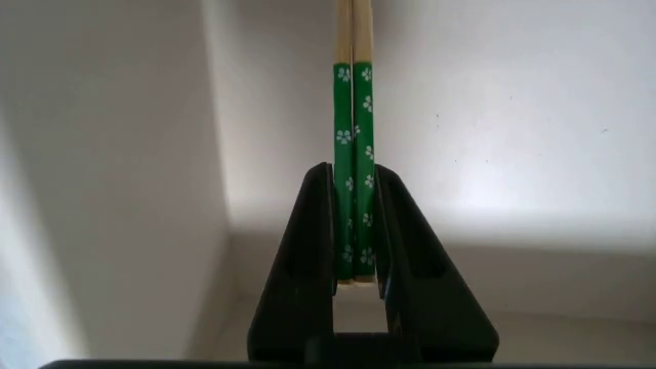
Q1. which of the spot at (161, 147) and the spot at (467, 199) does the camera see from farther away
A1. the spot at (467, 199)

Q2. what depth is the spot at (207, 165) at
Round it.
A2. 22 centimetres

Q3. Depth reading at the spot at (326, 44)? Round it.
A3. 20 centimetres

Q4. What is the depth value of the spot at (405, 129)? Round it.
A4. 22 centimetres

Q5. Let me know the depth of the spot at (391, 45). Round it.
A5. 20 centimetres

